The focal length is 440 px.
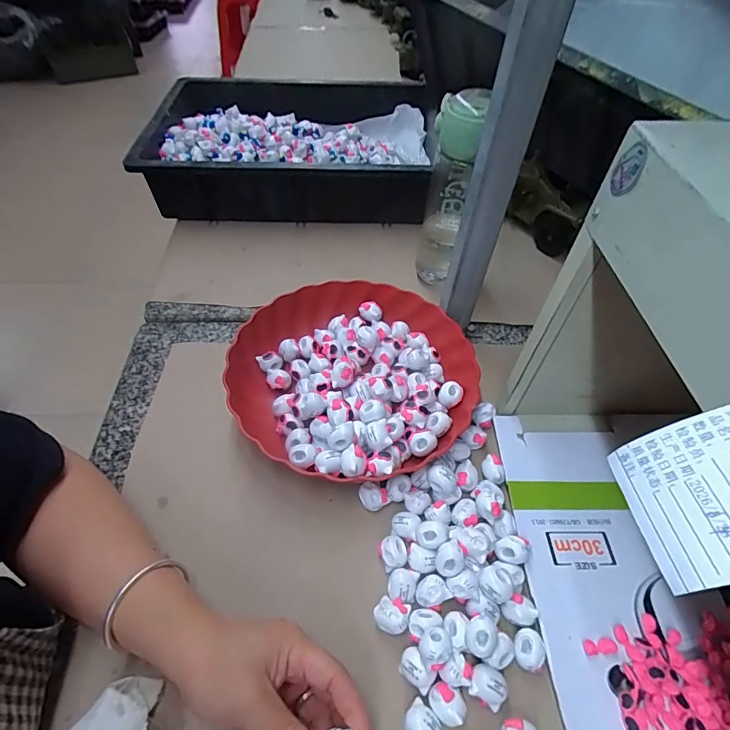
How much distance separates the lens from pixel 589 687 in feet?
0.986

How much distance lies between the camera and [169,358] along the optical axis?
494mm

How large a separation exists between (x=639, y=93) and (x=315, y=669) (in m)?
0.563

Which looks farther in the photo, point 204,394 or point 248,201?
point 248,201

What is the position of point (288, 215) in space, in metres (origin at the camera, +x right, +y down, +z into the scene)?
(-0.117, -0.224, 0.662)

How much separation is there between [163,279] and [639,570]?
0.588 metres

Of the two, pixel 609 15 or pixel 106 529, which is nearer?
pixel 106 529

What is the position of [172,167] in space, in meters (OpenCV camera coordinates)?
(-0.254, -0.259, 0.577)

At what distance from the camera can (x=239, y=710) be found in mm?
240

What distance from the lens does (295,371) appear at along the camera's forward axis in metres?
0.465

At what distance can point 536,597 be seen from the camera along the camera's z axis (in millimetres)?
336

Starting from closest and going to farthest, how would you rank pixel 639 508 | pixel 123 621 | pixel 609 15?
1. pixel 639 508
2. pixel 123 621
3. pixel 609 15

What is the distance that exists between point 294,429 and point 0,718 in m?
0.263

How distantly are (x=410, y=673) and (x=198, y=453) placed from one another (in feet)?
0.856

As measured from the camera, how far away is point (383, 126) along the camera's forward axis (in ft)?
2.780

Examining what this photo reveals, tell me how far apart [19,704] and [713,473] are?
1.231 ft

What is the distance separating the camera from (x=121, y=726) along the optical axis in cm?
26.6

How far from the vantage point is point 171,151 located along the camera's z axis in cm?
65.5

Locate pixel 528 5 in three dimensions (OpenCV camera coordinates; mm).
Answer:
(105, -231, 294)

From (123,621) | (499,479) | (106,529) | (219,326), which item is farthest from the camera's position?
(219,326)

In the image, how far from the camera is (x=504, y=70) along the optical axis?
0.327 metres

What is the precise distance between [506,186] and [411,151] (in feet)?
1.628

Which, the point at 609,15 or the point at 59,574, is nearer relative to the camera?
the point at 59,574
